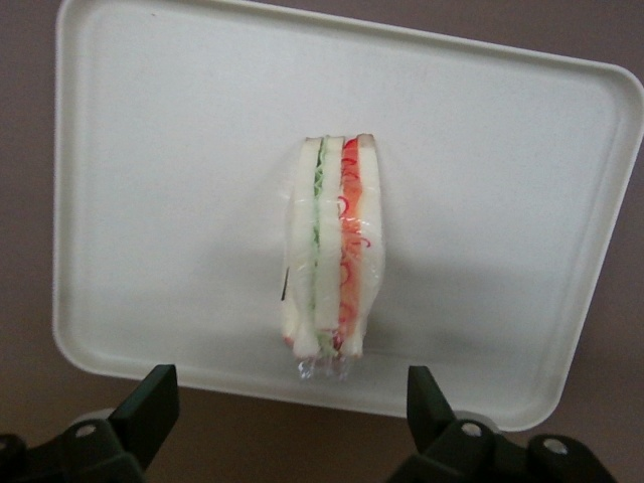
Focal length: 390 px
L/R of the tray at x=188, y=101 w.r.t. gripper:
left
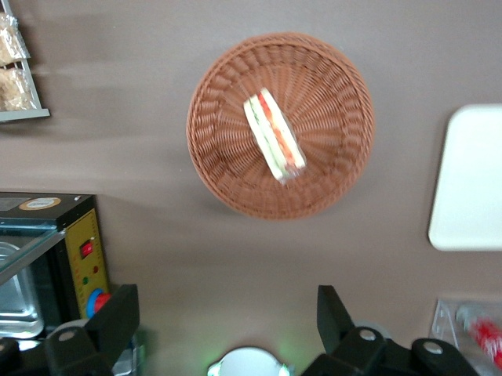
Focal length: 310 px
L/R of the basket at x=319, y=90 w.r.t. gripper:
right
